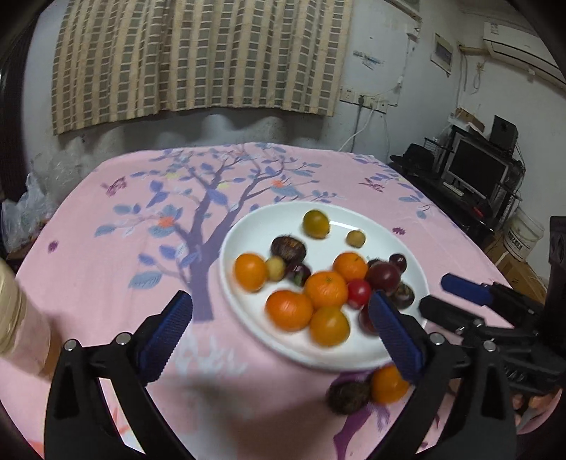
**how far behind the dark brown fruit at (x=348, y=396), depth-wise, is the spot at (x=291, y=229)?
A. 17.9 cm
B. 35.8 cm**
A

**Tell me the distance from the camera to the pink cloth at (x=142, y=212).
A. 64.0 cm
B. 30.6 cm
C. 44.2 cm**
B

**How far is the spot at (x=288, y=274) from the spot at (x=200, y=167)?
A. 34.6 cm
B. 15.7 cm
C. 7.1 cm**
A

**Need depth of the white plate at (x=255, y=226) from the camera.
A. 48.0 cm
B. 17.3 cm
C. 28.8 cm**
C

**Work out how far the spot at (x=137, y=228) is from the camera's viewpoint.
A. 27.7 cm
B. 44.4 cm**
A

**Depth to the spot at (x=325, y=415), please.
A. 13.3 cm
B. 33.3 cm
C. 21.0 cm**
A

**depth of the spot at (x=452, y=135)
A. 106.0 cm
B. 156.0 cm
C. 48.9 cm
D. 72.0 cm**
A

